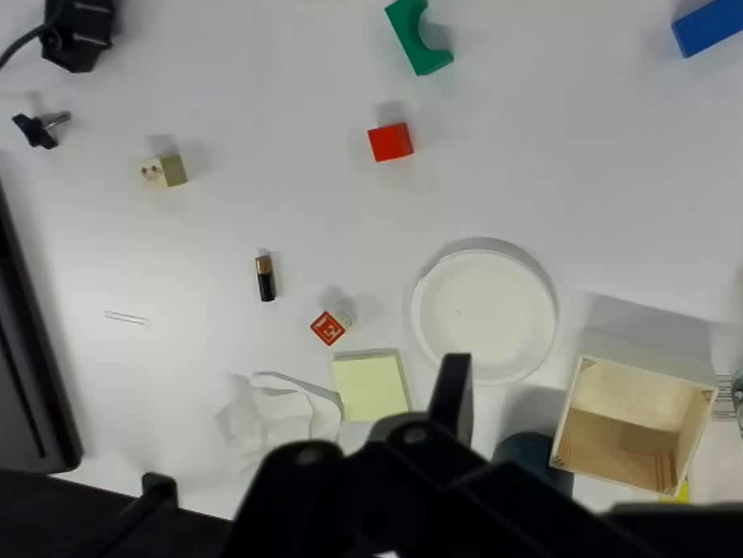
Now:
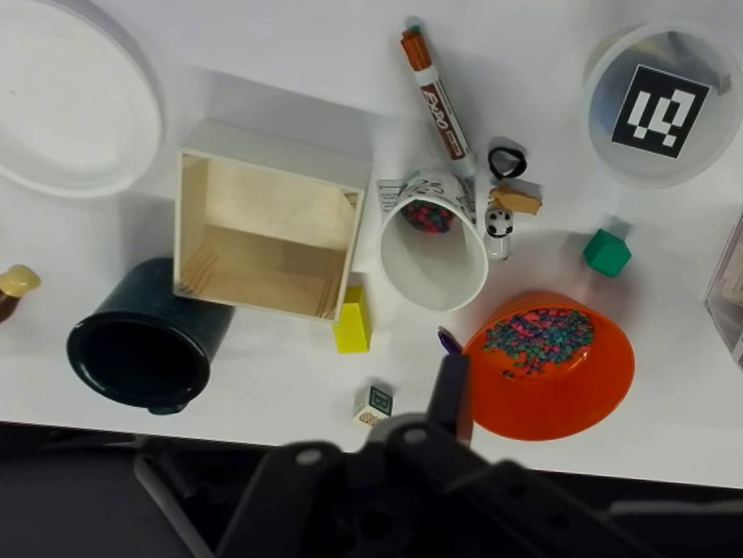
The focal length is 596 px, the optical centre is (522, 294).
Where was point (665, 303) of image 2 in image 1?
out of view
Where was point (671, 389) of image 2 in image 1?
out of view
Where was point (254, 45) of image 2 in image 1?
[631, 275]
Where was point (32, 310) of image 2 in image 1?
hidden
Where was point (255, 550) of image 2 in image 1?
on the gripper
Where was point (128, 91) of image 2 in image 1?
[537, 310]
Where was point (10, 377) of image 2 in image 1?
hidden
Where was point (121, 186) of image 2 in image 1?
[516, 377]
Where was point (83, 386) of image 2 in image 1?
hidden
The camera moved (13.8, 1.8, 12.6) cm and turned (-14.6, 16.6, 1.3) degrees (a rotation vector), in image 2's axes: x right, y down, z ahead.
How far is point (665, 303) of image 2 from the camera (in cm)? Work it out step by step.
Match in image 1: out of view, so can't triangulate
Depth by eye ≈ 63.4 cm
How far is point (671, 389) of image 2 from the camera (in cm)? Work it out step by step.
Match in image 1: out of view, so can't triangulate
Depth by eye ≈ 70.7 cm
